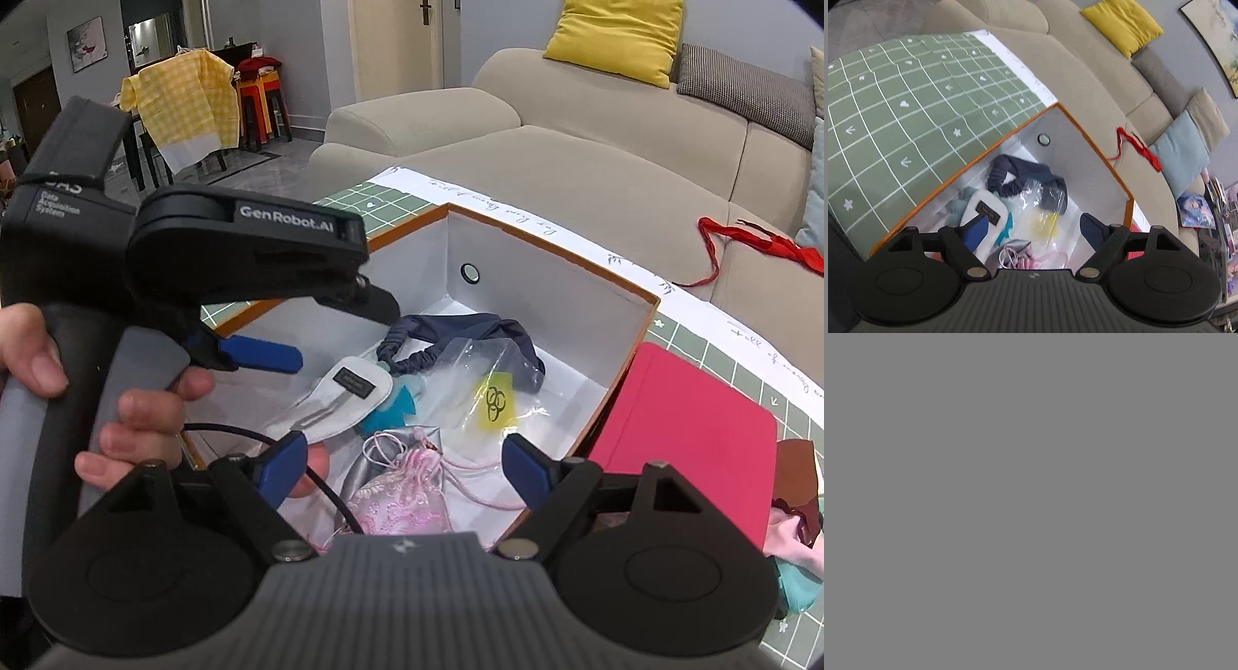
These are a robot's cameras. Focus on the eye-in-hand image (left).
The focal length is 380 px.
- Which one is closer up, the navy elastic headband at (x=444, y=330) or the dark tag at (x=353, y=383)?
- The dark tag
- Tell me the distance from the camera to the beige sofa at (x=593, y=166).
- 75.3cm
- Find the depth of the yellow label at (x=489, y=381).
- 29.4cm
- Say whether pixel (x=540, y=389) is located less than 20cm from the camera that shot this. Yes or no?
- No
